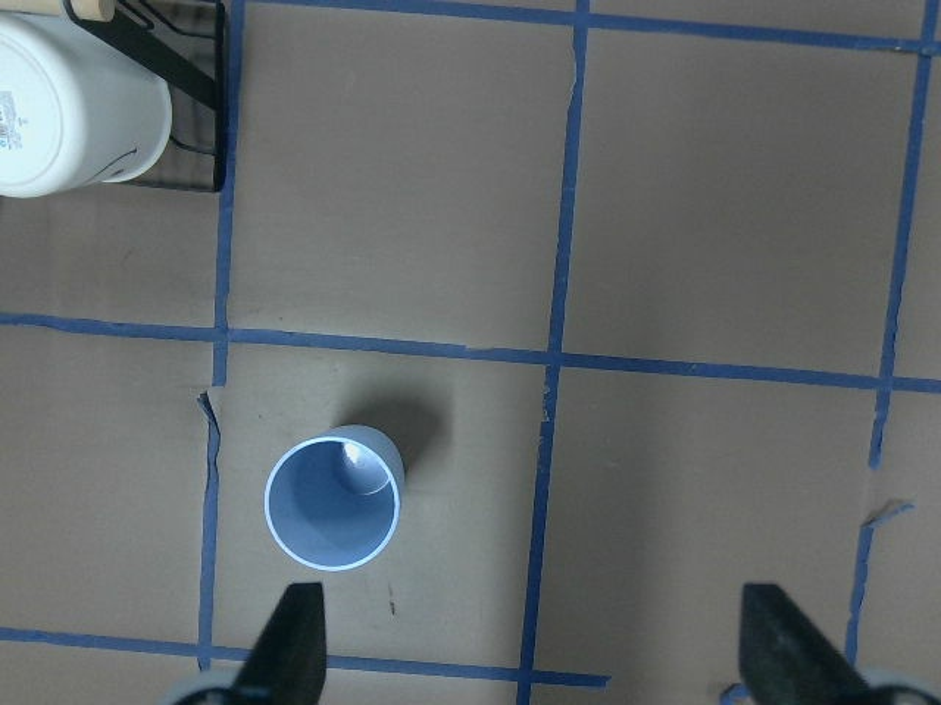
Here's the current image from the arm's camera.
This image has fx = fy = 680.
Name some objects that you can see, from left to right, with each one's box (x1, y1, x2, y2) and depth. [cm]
black wire rack: [63, 0, 228, 192]; 46.9 cm
blue plastic cup: [265, 426, 404, 571]; 47.7 cm

